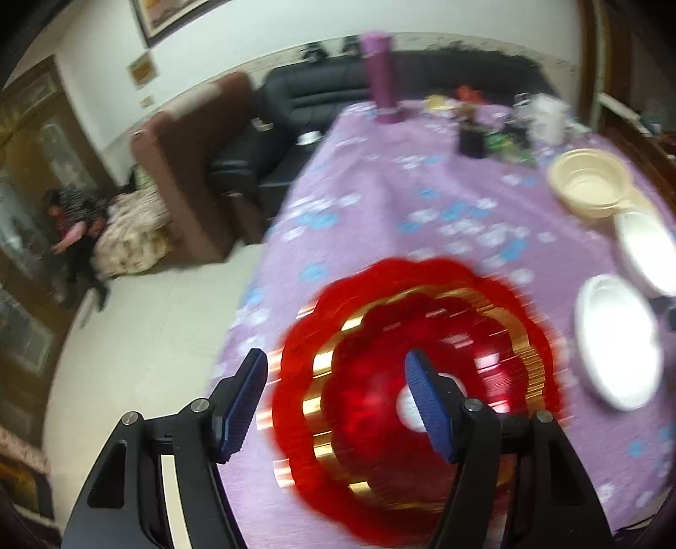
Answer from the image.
* **deeper of the spot at 419,124 and the table at 380,202:** the spot at 419,124
* **dark cup pixel:** 472,135
* **pixel of the brown armchair:** 185,168
* **sensor-to-spot at 515,218 distance:** 0.266 m
